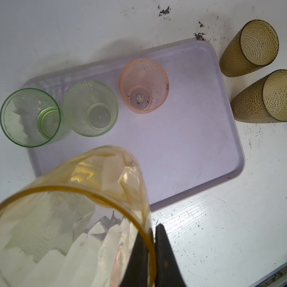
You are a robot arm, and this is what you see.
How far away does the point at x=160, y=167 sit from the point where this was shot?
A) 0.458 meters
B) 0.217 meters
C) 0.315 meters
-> C) 0.315 meters
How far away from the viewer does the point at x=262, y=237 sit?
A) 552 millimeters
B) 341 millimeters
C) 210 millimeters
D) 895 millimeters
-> B) 341 millimeters
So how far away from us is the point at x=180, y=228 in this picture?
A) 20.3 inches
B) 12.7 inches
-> B) 12.7 inches
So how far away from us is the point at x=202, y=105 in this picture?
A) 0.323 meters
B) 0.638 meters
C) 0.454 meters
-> A) 0.323 meters
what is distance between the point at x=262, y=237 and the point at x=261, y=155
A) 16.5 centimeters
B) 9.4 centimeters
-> A) 16.5 centimeters
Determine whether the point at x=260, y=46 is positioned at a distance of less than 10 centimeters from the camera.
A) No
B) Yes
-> A) No
